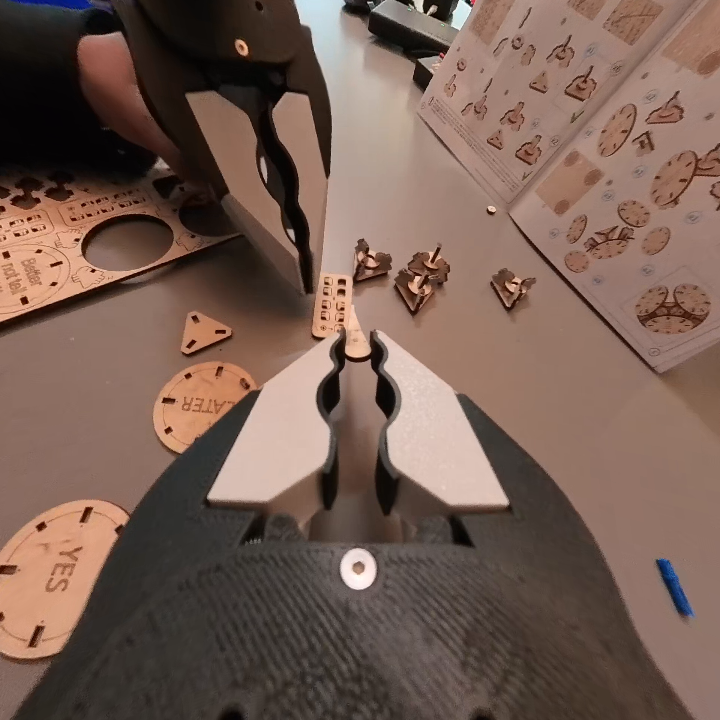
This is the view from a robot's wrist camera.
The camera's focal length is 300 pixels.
How far is the point at (x=255, y=171) from where the picture was taken, in cm? Format: JSON

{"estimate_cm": 14.9}

How far is the point at (x=474, y=251) from where the picture was taken, in cm? Format: JSON

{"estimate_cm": 25.8}

How far is the point at (x=545, y=184) from where the picture was taken, in cm? Format: JSON

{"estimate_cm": 25.9}

How far is the point at (x=10, y=373) from where the picture was taken, in cm? Format: JSON

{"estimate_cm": 15.5}

How far is the point at (x=639, y=272) from where the picture was taken, in cm? Format: JSON

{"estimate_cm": 22.1}

How far is the point at (x=423, y=38) from where the picture was taken, in cm? Format: JSON

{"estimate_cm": 39.9}

